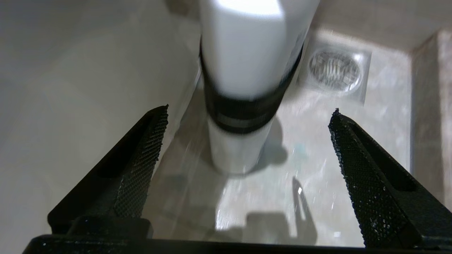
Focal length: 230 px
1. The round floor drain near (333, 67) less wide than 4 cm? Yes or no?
no
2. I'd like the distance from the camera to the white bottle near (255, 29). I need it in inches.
About 3.6 in from the camera.
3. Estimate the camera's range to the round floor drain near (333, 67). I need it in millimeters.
It's roughly 379 mm from the lens.
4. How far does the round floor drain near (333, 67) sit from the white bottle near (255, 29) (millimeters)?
It's about 339 mm.
